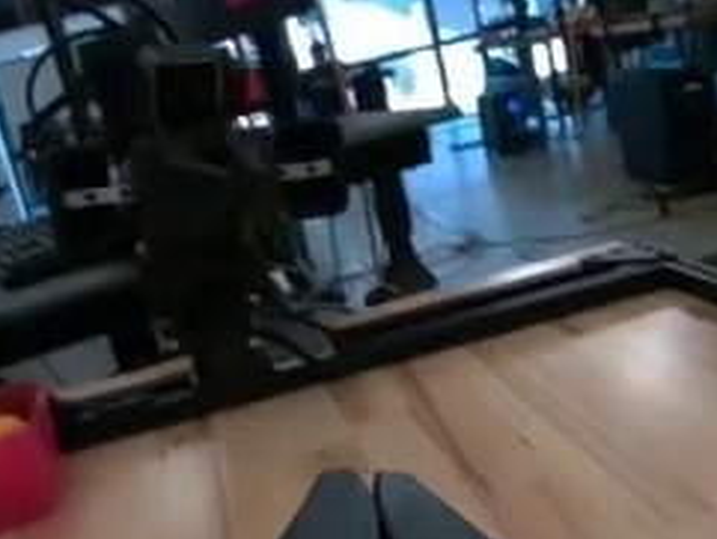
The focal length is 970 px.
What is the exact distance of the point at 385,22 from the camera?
219.05 inches

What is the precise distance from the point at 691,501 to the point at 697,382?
0.486ft

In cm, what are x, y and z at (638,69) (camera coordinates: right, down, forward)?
(130.5, -92.7, 476.6)

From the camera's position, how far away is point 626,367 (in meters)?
0.66

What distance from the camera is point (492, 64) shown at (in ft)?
18.76

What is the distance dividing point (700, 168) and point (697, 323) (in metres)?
4.17

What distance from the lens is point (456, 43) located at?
558.0cm

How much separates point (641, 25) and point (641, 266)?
186.34 inches

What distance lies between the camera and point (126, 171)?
1.947ft

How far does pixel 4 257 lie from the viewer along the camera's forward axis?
1.19 m

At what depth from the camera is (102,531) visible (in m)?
0.58

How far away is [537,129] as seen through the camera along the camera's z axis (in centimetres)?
576.2

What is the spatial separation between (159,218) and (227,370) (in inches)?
8.33

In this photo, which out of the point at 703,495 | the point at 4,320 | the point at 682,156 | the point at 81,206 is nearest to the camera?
the point at 703,495

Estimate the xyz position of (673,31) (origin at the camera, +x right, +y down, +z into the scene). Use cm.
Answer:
(161.0, -121.2, 523.2)

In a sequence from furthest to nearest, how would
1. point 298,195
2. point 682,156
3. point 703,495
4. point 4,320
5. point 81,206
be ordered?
point 682,156 → point 4,320 → point 298,195 → point 81,206 → point 703,495

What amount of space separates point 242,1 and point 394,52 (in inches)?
175.22

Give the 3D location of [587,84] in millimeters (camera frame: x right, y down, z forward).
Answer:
(1284, -1032, 5709)

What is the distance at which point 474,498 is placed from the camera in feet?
1.71

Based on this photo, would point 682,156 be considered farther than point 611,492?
Yes

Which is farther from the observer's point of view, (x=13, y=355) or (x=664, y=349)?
(x=13, y=355)

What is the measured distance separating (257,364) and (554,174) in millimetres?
4773

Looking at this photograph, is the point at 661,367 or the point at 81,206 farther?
the point at 661,367
